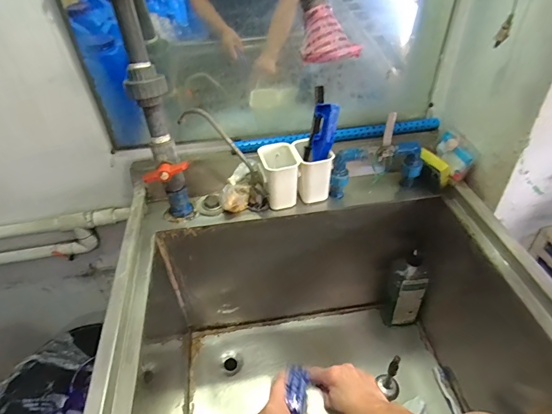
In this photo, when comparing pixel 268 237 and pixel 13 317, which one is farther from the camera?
pixel 13 317

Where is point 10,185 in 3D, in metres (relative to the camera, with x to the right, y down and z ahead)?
(-0.640, -0.053, 0.908)

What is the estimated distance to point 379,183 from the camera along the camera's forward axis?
0.854 metres

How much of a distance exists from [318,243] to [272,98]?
41.5 cm

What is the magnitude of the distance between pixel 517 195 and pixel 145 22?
806mm

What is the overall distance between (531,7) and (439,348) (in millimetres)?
796

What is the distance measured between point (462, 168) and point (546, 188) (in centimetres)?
16.1

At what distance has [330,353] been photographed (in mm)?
1037

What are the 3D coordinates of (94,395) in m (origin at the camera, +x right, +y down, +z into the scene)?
(-0.235, 0.244, 0.489)

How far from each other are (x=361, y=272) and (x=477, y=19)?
0.637m

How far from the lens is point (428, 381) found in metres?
0.927

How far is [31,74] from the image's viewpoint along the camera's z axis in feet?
2.488

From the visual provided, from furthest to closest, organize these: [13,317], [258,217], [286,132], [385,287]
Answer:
1. [13,317]
2. [385,287]
3. [286,132]
4. [258,217]

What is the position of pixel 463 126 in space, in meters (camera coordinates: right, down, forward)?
(0.397, -0.171, 0.800)

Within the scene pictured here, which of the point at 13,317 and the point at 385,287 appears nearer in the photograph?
the point at 385,287

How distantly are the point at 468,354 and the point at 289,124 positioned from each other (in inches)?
28.40

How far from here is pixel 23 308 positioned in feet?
3.883

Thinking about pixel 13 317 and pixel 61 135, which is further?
pixel 13 317

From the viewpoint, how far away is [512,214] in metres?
0.785

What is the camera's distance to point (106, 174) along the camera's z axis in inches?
35.25

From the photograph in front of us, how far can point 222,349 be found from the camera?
996 millimetres

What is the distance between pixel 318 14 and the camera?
1.329 ft

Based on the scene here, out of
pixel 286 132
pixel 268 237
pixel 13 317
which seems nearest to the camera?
pixel 286 132
